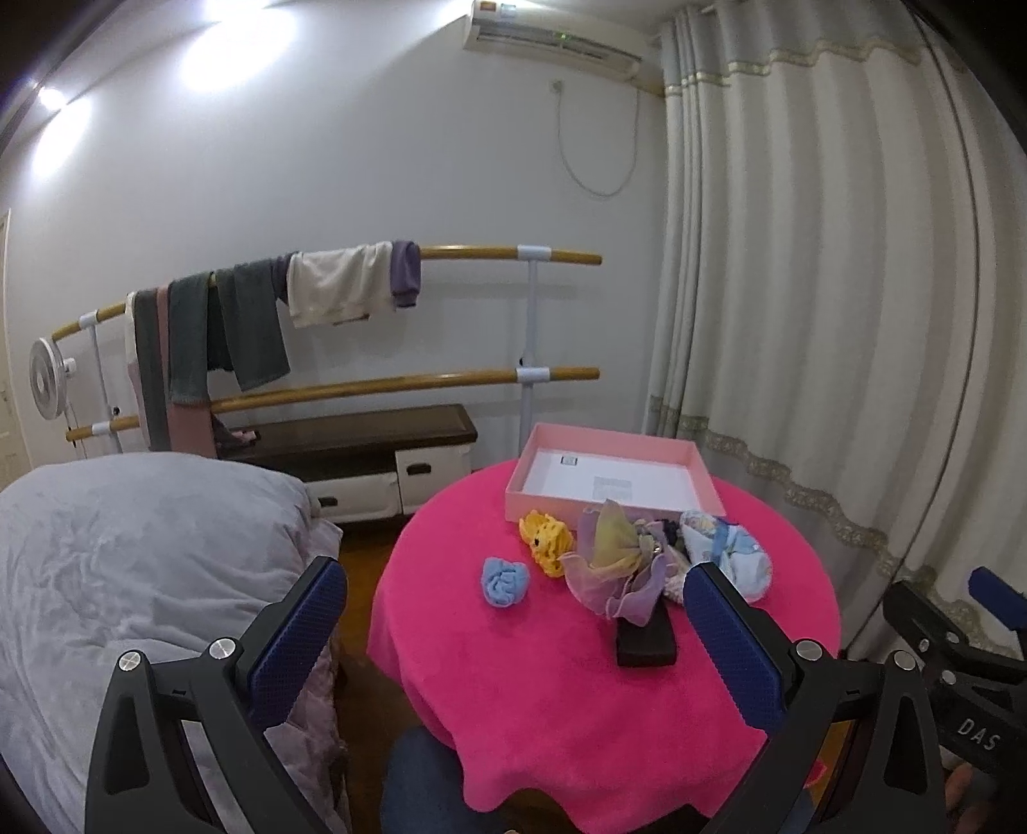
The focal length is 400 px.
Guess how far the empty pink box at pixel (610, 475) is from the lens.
65 cm or so.
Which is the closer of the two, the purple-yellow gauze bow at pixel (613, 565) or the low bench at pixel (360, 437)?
It's the purple-yellow gauze bow.
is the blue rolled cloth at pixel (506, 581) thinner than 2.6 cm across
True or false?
false
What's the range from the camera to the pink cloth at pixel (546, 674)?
Its depth is about 31 cm.
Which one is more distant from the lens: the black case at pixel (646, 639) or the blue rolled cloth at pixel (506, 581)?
The blue rolled cloth sits farther back.
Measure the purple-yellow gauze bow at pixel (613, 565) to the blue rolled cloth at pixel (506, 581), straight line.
11 cm
